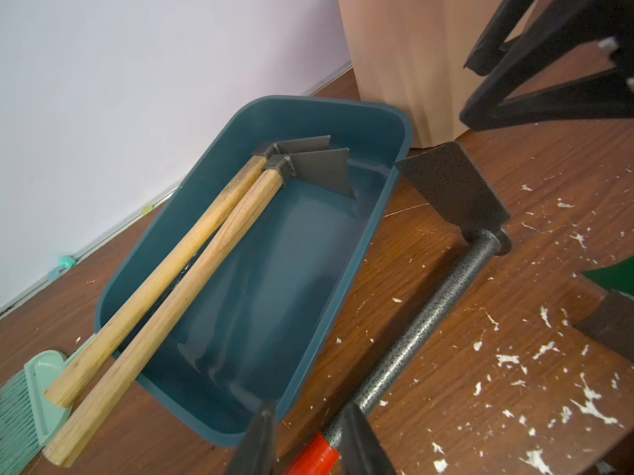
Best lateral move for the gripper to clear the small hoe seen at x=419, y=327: left.
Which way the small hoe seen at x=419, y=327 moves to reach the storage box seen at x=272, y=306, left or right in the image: left.
